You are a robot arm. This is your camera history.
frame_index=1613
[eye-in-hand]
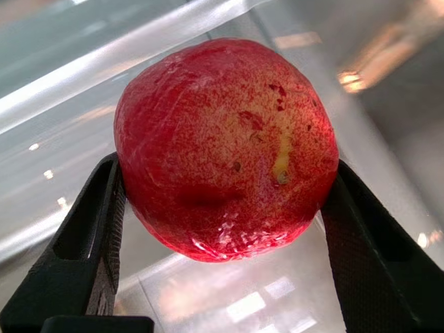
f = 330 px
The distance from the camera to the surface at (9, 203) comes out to 23 centimetres.
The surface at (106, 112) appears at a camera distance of 24 centimetres.
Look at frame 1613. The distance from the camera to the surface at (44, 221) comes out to 24 centimetres.
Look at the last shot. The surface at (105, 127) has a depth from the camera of 24 centimetres.
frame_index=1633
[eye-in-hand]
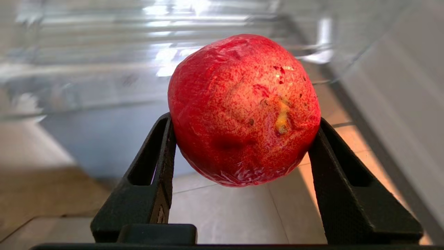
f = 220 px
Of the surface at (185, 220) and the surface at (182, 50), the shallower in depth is the surface at (182, 50).
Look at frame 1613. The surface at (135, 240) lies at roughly 29 centimetres from the camera.
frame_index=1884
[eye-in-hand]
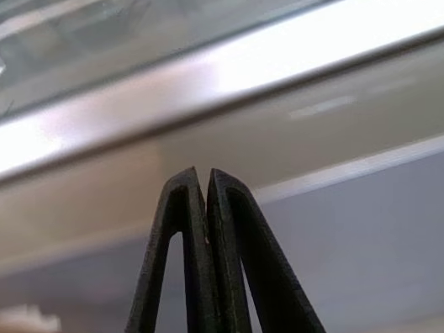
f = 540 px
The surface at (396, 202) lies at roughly 40 centimetres from the camera.
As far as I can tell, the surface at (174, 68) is 34 centimetres from the camera.
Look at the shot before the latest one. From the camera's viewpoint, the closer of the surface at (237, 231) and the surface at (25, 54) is the surface at (25, 54).
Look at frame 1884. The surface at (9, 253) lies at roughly 35 centimetres from the camera.
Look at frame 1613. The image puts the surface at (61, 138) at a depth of 24 centimetres.
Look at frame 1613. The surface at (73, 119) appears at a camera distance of 24 centimetres.
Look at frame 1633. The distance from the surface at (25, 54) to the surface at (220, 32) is 34 centimetres.
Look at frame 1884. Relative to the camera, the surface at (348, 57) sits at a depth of 34 centimetres.
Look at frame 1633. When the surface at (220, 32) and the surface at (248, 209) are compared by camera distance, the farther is the surface at (248, 209).
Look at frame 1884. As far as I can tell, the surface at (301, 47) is 34 centimetres from the camera.
